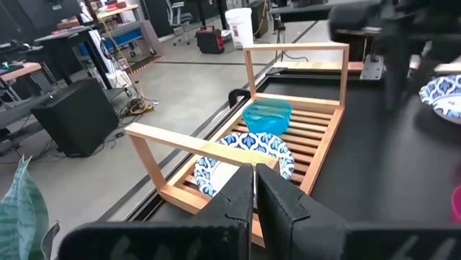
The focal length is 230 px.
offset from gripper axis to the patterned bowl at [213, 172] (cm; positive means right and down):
(-4.8, 17.5)
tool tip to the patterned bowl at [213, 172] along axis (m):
0.305
